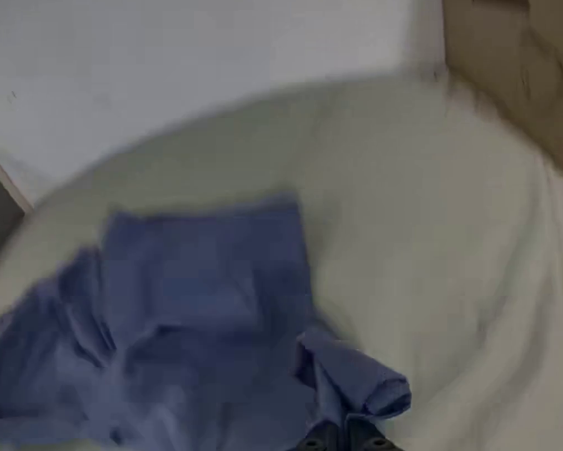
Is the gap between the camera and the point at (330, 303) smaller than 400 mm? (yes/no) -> Yes.
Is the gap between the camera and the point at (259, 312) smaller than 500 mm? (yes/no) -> Yes.
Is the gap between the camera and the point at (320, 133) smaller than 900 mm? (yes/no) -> Yes.
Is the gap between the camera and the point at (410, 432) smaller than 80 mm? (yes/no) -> No.
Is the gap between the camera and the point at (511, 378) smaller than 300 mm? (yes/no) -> Yes.
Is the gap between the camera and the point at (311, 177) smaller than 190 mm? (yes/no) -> No.
